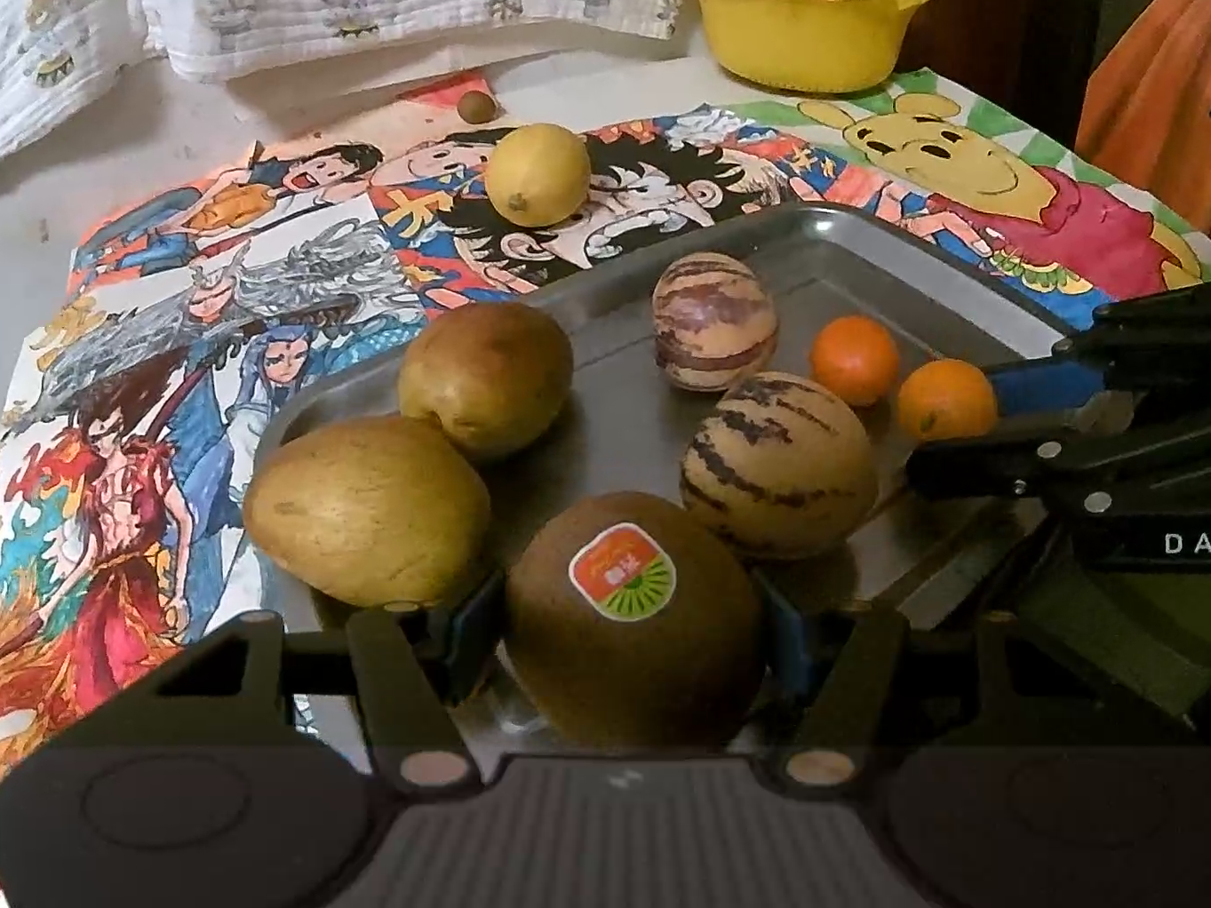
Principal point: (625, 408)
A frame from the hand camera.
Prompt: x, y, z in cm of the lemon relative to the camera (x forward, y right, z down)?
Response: [31.3, -4.6, -12.1]

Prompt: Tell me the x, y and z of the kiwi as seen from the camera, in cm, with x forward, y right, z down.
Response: [11.9, 0.1, 3.9]

